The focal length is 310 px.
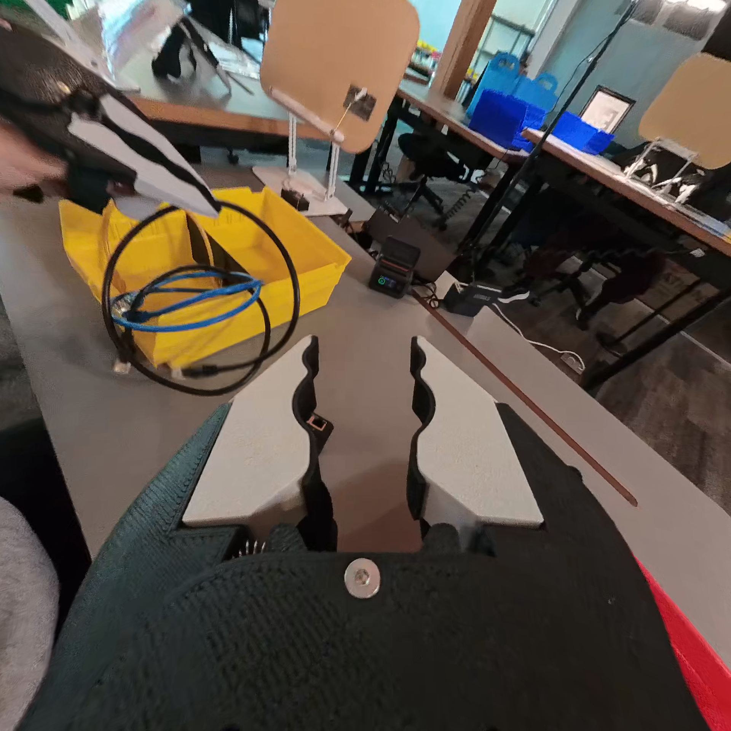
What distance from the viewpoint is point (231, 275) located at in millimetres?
398

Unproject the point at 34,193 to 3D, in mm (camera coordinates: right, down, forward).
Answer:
(-272, -141, 252)

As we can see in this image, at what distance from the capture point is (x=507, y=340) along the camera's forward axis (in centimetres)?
66.3

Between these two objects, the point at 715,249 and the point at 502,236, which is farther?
the point at 502,236

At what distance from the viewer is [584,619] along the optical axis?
48 millimetres

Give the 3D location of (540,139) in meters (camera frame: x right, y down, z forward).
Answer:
(0.778, -1.001, 1.360)

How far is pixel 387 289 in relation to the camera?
2.006ft

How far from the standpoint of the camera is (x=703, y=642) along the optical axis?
26.4 cm

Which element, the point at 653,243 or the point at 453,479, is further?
the point at 653,243

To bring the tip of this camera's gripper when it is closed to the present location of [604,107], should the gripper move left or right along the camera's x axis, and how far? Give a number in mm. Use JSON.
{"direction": "right", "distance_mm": 1487}

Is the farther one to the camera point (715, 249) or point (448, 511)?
point (715, 249)

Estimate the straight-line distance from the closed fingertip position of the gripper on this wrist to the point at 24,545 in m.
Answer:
0.36

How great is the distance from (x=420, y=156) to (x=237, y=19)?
282.1 centimetres

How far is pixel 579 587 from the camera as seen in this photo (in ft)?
0.17

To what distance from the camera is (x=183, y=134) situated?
2.192 feet

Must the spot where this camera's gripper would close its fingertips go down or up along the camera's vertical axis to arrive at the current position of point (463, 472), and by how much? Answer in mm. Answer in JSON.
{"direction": "down", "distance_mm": 39}

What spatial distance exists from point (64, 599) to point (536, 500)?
0.40 meters

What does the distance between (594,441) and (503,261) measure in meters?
2.46

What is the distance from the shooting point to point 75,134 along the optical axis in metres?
0.21

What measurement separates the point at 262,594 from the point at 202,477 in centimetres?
3.3

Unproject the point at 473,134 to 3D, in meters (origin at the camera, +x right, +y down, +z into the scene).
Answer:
(0.560, -1.196, 1.586)

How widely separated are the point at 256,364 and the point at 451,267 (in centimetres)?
197.2

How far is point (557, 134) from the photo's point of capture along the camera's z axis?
5.302ft

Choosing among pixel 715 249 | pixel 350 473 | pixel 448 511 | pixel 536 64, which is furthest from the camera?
pixel 536 64

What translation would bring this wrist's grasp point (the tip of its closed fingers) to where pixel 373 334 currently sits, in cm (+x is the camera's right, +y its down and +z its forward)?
(1.5, -4.2, 38.6)

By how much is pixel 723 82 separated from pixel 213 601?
1806 millimetres

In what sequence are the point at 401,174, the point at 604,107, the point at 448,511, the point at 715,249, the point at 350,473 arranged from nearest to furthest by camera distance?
the point at 448,511
the point at 350,473
the point at 715,249
the point at 604,107
the point at 401,174
